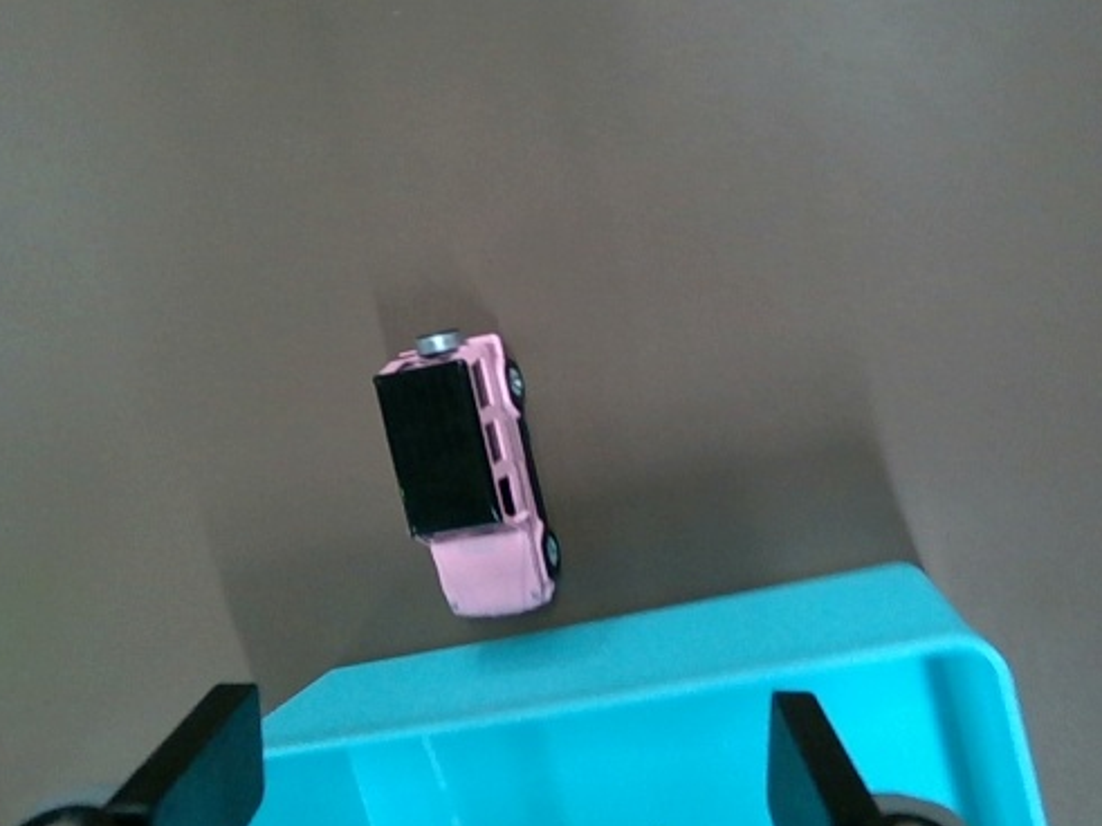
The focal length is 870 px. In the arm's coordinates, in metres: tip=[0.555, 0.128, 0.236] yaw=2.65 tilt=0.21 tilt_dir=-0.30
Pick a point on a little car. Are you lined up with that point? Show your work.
Little car: pixel (452, 393)
Where the gripper would land: (659, 445)
Gap right in the image ≈ -0.079 m
Gap up in the image ≈ 0.029 m
Image right, in the arm's axes = (cos(yaw), sin(yaw)) = (cos(2.65), sin(2.65)) = (-0.882, 0.472)
Image up, in the arm's axes = (-sin(yaw), cos(yaw)) = (-0.472, -0.882)
Move = gap right × image right + gap up × image up = -0.079 × (-0.882, 0.472) + 0.029 × (-0.472, -0.882) = (0.056, -0.063) m
Goal = tip + move = (0.555, 0.128) + (0.056, -0.063) = (0.611, 0.065) m
Distance to move = √(0.056² + (-0.063)²) = 0.084 m
Lined up (within 0.02 m)? 0.084 ≥ 0.02, so no
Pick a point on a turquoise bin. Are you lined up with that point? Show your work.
Turquoise bin: pixel (566, 775)
Where the gripper would land: (659, 445)
Gap right in the image ≈ -0.043 m
Gap up in the image ≈ -0.166 m
Image right, in the arm's axes = (cos(yaw), sin(yaw)) = (cos(2.65), sin(2.65)) = (-0.882, 0.472)
Image up, in the arm's axes = (-sin(yaw), cos(yaw)) = (-0.472, -0.882)
Move = gap right × image right + gap up × image up = -0.043 × (-0.882, 0.472) + (-0.166) × (-0.472, -0.882) = (0.116, 0.126) m
Goal = tip + move = (0.555, 0.128) + (0.116, 0.126) = (0.671, 0.254) m
Distance to move = √(0.116² + 0.126²) = 0.171 m
Lined up (within 0.02 m)? 0.171 ≥ 0.02, so no
